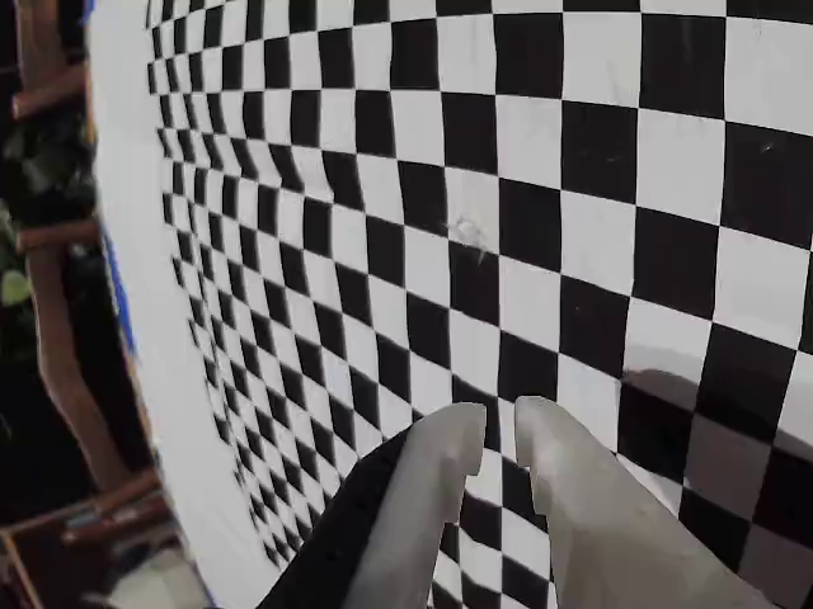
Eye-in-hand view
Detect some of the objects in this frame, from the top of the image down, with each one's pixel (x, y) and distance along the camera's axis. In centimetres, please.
brown wooden chair: [48, 79]; 53.9 cm
checkerboard calibration board: [381, 216]; 20.8 cm
green plant: [17, 317]; 86.0 cm

